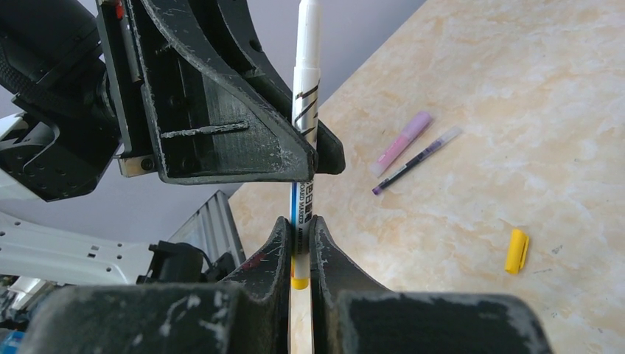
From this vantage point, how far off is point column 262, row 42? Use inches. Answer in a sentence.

Point column 262, row 42 is at a depth of 24.8 inches.

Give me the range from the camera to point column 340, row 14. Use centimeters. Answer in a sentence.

From the viewpoint of this photo, point column 340, row 14 is 65.7 centimeters away.

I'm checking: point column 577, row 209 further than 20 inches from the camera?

no

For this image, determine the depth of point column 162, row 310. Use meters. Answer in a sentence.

Point column 162, row 310 lies at roughly 0.033 meters from the camera.

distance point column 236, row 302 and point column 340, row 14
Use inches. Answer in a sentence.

The straight-line distance between point column 236, row 302 and point column 340, row 14 is 28.3 inches.

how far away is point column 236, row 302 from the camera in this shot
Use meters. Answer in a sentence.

In this image, the depth of point column 236, row 302 is roughly 0.034 meters.

